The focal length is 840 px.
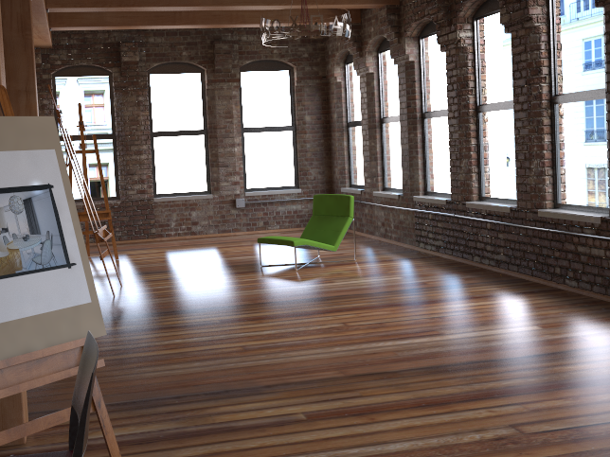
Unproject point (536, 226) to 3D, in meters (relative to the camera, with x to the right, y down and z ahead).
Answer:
(2.16, -0.02, 7.96)

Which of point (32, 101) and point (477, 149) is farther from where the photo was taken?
point (477, 149)

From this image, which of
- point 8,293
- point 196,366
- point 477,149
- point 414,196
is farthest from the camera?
point 414,196

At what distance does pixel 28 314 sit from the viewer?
319cm

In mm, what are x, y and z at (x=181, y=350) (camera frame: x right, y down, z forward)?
(-867, 854, 5883)

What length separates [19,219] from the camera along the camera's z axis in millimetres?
3253

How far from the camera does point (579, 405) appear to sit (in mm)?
4361

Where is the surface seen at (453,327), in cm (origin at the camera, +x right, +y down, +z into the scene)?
(108, 73, 624)

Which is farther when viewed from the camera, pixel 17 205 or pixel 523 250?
pixel 523 250

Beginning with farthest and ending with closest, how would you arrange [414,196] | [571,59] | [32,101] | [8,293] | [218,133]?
[218,133] > [414,196] > [32,101] > [571,59] > [8,293]

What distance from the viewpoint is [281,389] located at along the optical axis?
4.85m

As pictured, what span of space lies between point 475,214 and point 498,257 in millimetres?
646

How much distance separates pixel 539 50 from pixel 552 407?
4.40 m

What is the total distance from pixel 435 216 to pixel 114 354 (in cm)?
527

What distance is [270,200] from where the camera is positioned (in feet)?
45.3

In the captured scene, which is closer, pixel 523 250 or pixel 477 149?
pixel 523 250

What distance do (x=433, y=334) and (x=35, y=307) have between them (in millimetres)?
3476

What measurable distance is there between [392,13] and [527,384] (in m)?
6.85

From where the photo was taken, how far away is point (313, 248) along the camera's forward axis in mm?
9747

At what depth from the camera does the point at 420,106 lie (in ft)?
34.9

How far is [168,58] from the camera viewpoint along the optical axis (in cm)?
1313

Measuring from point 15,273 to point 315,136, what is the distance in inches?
431

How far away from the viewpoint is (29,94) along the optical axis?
8.09m
